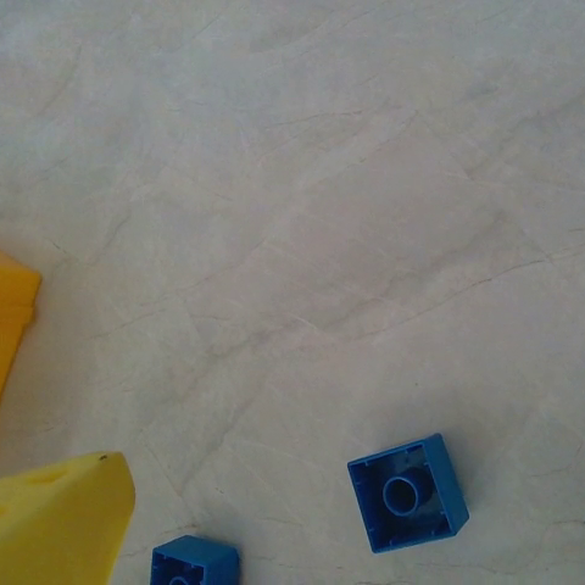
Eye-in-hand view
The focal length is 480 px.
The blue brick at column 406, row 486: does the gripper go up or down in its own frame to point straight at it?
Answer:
down
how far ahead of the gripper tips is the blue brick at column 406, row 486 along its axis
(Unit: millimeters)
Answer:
59mm
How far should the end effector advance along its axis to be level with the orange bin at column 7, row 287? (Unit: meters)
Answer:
0.196m
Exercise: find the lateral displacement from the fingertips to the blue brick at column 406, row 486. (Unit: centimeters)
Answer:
right 1.5cm
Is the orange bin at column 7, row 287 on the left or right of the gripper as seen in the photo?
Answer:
left
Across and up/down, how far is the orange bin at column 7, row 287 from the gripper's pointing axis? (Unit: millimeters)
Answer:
left 221mm / down 53mm
